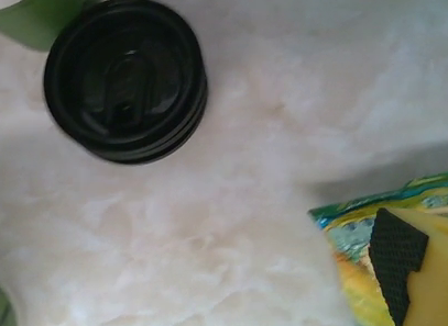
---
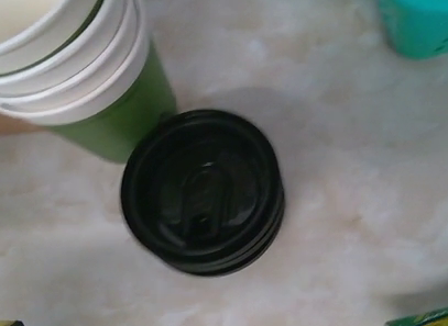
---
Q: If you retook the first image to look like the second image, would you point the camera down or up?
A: Up.
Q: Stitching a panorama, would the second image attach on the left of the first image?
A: Yes.
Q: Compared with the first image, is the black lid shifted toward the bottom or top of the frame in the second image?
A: Bottom.
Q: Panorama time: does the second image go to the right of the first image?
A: No.
